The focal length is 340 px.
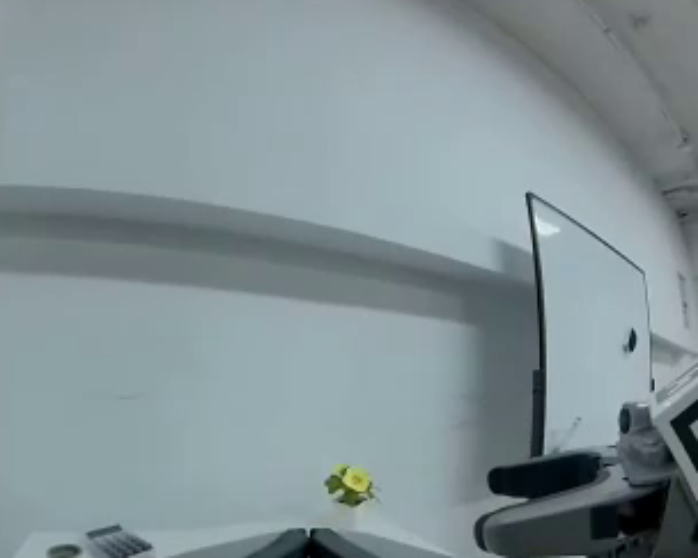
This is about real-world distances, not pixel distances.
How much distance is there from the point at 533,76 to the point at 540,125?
458mm

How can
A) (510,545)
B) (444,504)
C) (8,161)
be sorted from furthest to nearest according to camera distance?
(444,504) → (8,161) → (510,545)

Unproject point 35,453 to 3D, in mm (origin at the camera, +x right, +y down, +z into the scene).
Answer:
(-714, 369, 529)

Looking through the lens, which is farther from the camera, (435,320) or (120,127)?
(435,320)

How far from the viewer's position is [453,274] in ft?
4.018

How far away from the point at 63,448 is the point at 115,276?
1.437 ft

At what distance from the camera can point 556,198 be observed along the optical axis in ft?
5.219

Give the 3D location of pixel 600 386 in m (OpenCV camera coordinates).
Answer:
(0.950, 0.357, 1.124)

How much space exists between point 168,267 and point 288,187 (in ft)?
1.191

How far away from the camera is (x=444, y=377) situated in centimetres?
114.0

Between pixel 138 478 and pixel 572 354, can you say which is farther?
pixel 572 354

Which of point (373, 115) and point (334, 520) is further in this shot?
point (373, 115)

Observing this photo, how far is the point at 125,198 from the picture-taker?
68.5 cm

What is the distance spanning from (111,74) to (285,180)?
52.6cm

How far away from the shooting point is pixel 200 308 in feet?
2.701

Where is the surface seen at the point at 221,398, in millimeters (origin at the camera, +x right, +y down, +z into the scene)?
(-316, 292, 782)

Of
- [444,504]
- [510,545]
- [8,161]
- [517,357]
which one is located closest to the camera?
[510,545]

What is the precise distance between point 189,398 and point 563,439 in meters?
1.099

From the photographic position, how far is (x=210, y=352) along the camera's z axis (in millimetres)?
802

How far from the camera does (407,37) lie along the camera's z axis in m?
1.350

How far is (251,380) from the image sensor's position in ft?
2.729

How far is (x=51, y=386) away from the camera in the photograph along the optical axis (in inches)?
23.44

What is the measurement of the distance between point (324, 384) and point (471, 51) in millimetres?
1714
